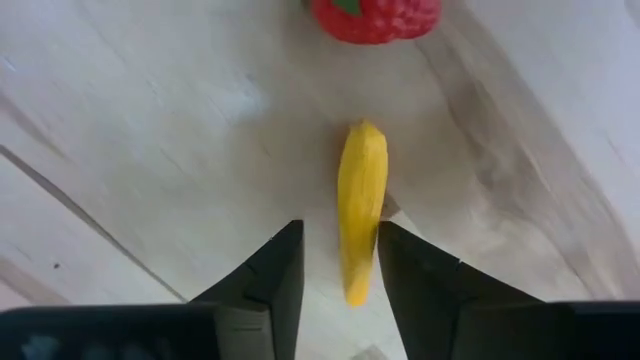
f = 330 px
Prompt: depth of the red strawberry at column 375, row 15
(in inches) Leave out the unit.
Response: 3

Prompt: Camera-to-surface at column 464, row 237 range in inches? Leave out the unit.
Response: 5

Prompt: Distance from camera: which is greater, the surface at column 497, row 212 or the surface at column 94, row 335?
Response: surface at column 497, row 212

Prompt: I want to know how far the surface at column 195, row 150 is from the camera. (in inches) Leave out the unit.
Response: 4

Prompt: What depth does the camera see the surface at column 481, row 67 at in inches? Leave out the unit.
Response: 4

